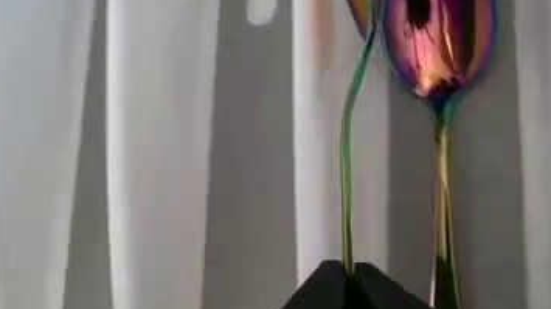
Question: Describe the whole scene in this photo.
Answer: Shiny, rainbow-coloured cutlery stands out against a pale background of white and grey vertical bands. A spoon is on the right with its bowl at the top, and beside it is a thin utensil with a greenish handle. The dark tips of a gripper show at the bottom edge, at the lower end of that handle.

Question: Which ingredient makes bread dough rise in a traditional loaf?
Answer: Yeast

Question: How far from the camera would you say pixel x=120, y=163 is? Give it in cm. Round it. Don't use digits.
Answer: Sixteen centimetres.

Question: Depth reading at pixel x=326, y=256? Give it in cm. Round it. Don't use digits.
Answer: Thirteen centimetres.

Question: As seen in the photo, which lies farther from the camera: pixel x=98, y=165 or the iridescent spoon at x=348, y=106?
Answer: Pixel x=98, y=165.

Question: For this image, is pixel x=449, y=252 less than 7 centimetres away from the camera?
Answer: No.

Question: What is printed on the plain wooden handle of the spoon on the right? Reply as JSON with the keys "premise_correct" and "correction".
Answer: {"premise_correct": false, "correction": "The handle of the spoon on the right is not plain wood; it is shiny, with a metallic, multicoloured finish, and no printing is visible on it."}

